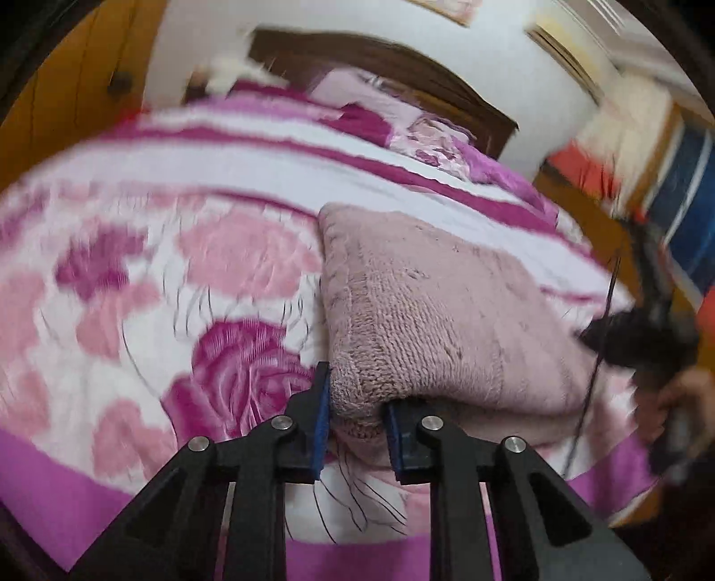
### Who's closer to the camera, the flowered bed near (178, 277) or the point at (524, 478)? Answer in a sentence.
Between the flowered bed near (178, 277) and the point at (524, 478), the lens is nearest to the point at (524, 478).

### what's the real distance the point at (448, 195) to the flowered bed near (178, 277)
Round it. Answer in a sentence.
The distance from the point at (448, 195) to the flowered bed near (178, 277) is 0.55 m.

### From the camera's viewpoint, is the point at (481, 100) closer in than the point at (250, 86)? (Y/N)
N

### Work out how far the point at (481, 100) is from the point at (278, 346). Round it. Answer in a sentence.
A string stretched from the point at (481, 100) to the point at (278, 346) would measure 2.19 m.

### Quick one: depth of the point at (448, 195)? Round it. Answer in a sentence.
The point at (448, 195) appears at a camera distance of 0.55 m.

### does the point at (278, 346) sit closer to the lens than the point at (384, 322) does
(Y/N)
N

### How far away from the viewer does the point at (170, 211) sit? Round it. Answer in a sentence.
From where the picture was taken, the point at (170, 211) is about 0.21 m away.

